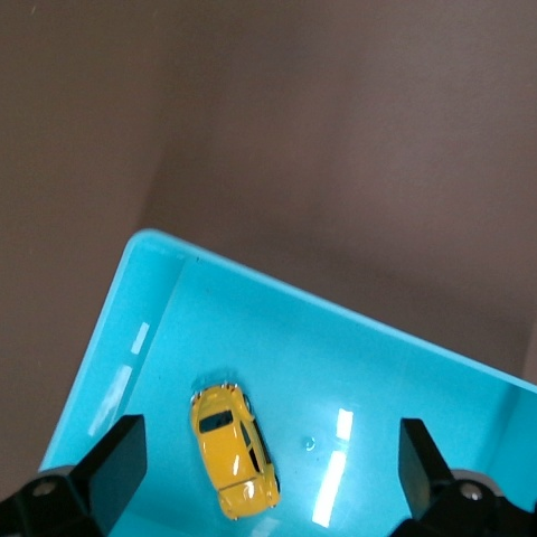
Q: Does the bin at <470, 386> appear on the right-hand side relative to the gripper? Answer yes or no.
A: yes
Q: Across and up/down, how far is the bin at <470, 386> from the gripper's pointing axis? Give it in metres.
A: right by 0.152 m, then down by 0.061 m
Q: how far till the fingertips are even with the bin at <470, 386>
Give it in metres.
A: 0.191 m
